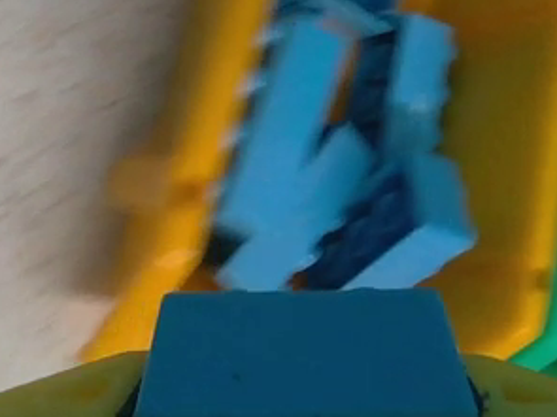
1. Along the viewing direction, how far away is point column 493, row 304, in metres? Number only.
0.228
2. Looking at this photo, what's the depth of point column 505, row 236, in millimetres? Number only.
229
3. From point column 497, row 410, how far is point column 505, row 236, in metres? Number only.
0.162
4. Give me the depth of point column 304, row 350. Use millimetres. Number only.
79
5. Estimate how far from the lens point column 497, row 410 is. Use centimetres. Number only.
7.5
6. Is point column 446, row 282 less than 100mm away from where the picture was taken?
no
